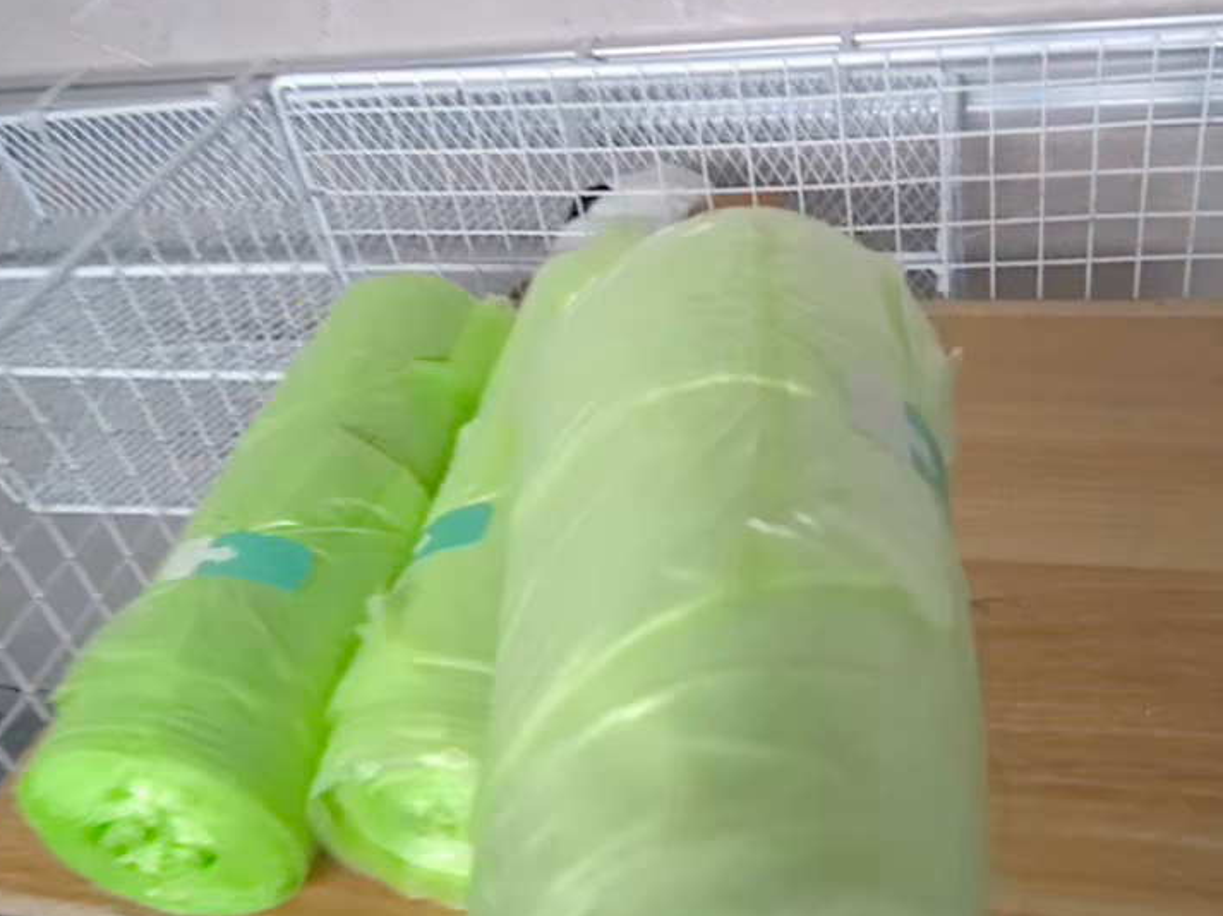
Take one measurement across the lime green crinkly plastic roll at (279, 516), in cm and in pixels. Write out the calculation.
Real span ≈ 13.1 cm
Endpoints: (137, 903), (366, 282)
Span in the image = sqrt((366 - 137)^2 + (903 - 282)^2) = 662 px
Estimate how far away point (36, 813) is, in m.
0.20
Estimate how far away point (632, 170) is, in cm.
44.6
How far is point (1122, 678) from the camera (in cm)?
22.6
